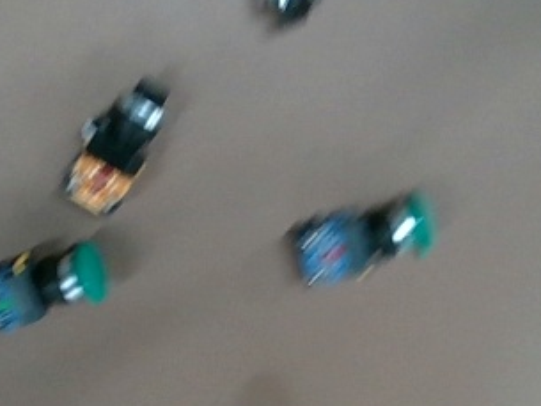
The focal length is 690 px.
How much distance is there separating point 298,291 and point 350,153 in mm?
95

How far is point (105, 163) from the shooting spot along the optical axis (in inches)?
14.87

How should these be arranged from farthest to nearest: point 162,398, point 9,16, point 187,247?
point 162,398 → point 187,247 → point 9,16

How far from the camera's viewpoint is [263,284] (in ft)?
1.460

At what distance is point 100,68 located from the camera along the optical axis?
389 mm

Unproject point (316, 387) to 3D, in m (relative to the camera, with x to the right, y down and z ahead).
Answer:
(0.032, 0.129, 0.474)

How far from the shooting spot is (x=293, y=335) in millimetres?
460

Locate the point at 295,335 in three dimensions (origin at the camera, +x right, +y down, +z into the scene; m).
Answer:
(0.016, 0.090, 0.460)

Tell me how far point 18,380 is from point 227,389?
142 mm

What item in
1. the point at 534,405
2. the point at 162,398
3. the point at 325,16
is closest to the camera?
the point at 325,16

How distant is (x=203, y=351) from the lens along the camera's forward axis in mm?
452

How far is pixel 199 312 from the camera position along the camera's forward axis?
443 mm

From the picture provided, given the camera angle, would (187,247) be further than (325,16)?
Yes

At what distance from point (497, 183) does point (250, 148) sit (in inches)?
6.26

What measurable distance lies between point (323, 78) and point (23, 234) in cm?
20.3

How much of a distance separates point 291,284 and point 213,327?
59 mm

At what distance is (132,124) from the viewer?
0.378 m

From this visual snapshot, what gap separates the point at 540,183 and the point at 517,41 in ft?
0.299

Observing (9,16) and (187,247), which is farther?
(187,247)

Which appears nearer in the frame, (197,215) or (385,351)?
(197,215)

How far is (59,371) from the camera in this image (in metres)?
0.440

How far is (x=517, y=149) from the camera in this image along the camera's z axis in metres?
0.445

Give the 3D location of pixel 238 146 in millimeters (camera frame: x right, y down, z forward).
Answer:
(-20, -33, 416)
